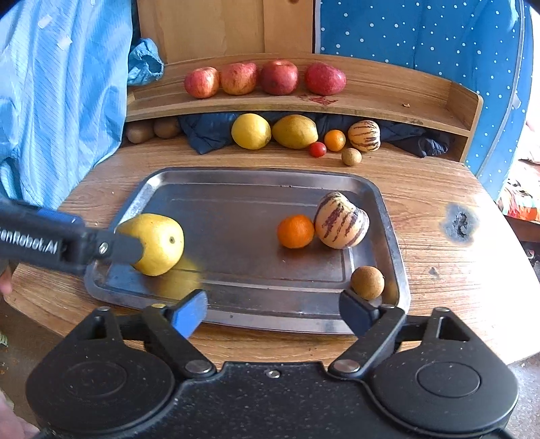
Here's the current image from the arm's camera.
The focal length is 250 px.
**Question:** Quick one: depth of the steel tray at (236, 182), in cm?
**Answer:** around 30.5 centimetres

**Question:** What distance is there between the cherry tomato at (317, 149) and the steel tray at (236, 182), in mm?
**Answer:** around 127 millimetres

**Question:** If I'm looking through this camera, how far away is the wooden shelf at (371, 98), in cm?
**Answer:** around 37.4 centimetres

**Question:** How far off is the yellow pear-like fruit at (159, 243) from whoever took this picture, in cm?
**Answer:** around 18.5 centimetres

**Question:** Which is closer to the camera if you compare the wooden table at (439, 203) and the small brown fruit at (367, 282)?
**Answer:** the small brown fruit

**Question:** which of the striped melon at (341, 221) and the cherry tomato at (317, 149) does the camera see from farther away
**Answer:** the cherry tomato

